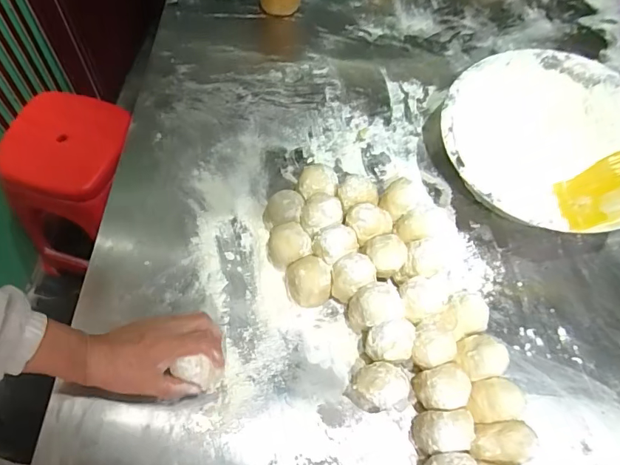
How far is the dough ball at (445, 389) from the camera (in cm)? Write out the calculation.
Endpoints: (412, 386), (471, 386)
Physical span ≈ 6.6 cm
Span in pixels = 471 − 412 = 59 px
Focal length ≈ 450 px
Depth = focal length × physical span / span in pixels = 450 × 6.6 / 59 = 50.3 cm
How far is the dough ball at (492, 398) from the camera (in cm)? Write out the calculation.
Endpoints: (468, 402), (525, 402)
Physical span ≈ 6.4 cm
Span in pixels = 525 − 468 = 57 px
Depth = focal length × physical span / span in pixels = 450 × 6.4 / 57 = 50.5 cm
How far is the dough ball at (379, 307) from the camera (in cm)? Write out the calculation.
Endpoints: (345, 315), (400, 296)
Physical span ≈ 6.9 cm
Span in pixels = √((400 − 345)² + (315 − 296)²) = 58 px
Depth = focal length × physical span / span in pixels = 450 × 6.9 / 58 = 53.5 cm
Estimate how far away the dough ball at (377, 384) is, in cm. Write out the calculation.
Endpoints: (350, 386), (411, 386)
Physical span ≈ 6.8 cm
Span in pixels = 411 − 350 = 61 px
Depth = focal length × physical span / span in pixels = 450 × 6.8 / 61 = 50.2 cm
